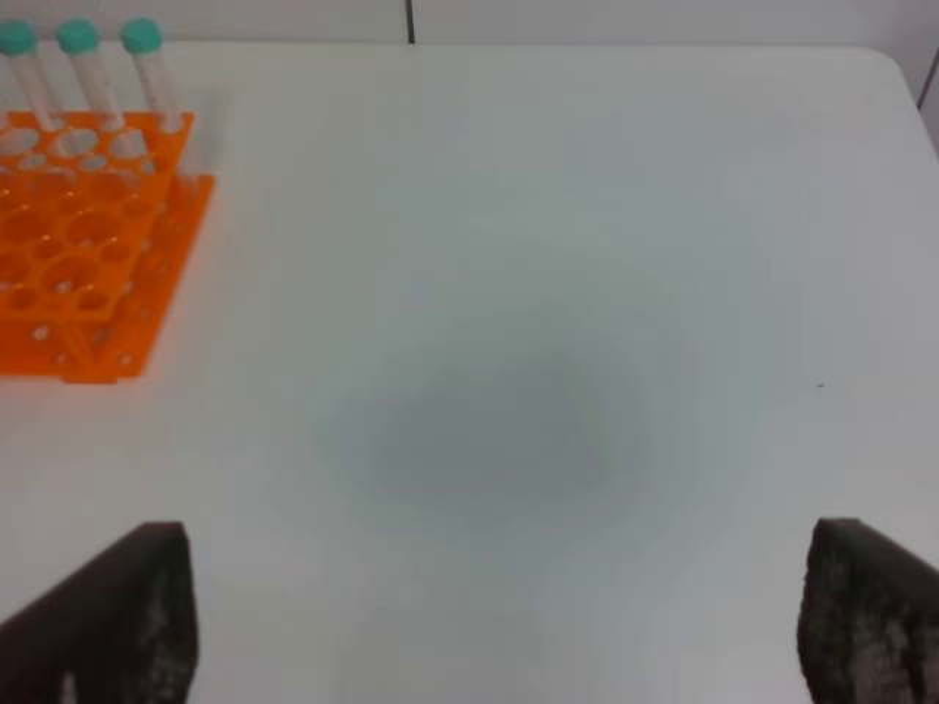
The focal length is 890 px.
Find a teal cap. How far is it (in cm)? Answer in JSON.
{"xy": [141, 37], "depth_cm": 49.8}
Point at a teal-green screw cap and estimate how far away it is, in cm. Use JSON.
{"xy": [18, 37], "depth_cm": 50.8}
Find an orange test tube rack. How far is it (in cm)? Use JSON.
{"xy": [99, 228], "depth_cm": 49.2}
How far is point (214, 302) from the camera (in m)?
0.516
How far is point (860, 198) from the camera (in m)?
0.572
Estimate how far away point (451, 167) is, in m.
0.596
